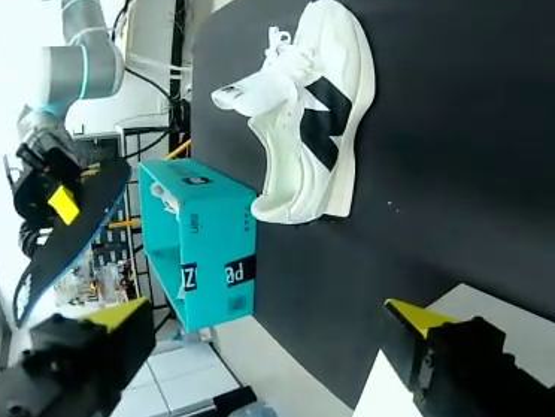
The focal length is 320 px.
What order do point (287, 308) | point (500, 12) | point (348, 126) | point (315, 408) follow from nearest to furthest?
point (500, 12) → point (348, 126) → point (287, 308) → point (315, 408)

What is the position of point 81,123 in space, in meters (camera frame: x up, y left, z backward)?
(0.844, 1.978, -2.643)

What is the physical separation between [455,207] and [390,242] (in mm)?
100

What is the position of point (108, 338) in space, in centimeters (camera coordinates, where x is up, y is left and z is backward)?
(-3.5, 4.4, -6.9)

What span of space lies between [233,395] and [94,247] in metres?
1.925

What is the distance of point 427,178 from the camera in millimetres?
308

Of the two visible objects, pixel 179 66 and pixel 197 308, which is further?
pixel 179 66

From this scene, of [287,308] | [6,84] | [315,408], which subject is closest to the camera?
[287,308]

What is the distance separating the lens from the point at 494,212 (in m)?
0.248

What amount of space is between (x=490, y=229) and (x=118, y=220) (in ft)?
9.660

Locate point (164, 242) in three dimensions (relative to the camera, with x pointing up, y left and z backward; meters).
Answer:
(-0.109, 0.347, -0.927)

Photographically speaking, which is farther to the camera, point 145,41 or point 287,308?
point 145,41

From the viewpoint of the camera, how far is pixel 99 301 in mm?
3229

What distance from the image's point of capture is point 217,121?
2.335 ft

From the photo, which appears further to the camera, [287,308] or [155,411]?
[155,411]

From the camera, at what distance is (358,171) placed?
0.388 meters

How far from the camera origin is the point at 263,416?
7.435ft

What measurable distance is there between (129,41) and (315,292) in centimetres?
269.8

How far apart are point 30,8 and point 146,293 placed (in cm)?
355.8

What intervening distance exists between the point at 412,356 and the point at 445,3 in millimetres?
328

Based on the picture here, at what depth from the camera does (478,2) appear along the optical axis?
0.210m

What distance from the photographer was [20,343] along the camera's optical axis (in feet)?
8.585

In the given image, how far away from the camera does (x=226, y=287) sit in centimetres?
61.7
